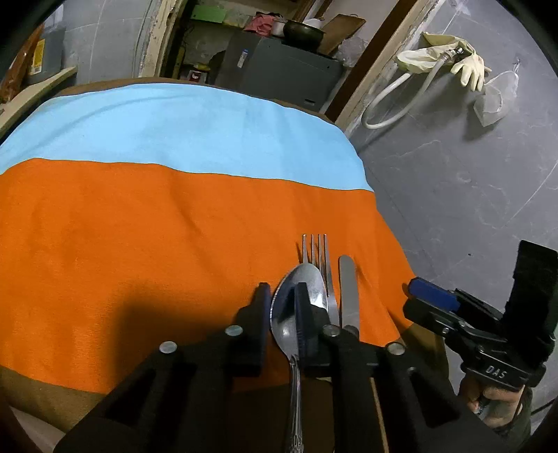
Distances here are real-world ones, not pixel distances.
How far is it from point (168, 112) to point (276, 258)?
176 mm

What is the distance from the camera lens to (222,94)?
0.700ft

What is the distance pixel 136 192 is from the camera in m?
0.117

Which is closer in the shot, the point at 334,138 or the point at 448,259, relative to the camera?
the point at 334,138

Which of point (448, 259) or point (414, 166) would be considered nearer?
point (448, 259)

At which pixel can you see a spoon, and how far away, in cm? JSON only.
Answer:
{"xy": [285, 315], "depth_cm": 11.5}

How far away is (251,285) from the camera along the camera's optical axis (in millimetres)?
121

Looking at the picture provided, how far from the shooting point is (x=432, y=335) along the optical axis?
0.158 metres

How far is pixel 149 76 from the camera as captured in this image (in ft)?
1.219

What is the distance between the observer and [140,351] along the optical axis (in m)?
0.073

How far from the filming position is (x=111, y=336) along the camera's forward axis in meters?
0.069

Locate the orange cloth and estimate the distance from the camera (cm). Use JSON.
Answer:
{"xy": [146, 223], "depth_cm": 11.1}

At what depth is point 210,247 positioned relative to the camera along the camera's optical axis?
4.83 inches

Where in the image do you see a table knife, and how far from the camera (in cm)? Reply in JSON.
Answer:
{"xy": [348, 289], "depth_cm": 15.2}

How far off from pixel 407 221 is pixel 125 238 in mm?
780

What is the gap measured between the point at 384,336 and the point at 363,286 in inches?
1.76

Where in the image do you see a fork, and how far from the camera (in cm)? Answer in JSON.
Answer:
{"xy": [322, 257], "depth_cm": 15.8}

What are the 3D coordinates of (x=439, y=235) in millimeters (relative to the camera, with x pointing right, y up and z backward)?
(515, 1, -553)

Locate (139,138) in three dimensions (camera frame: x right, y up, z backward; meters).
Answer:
(-0.119, 0.082, -0.139)

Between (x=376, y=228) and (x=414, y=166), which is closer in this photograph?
(x=376, y=228)

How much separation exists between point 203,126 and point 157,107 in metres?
0.057
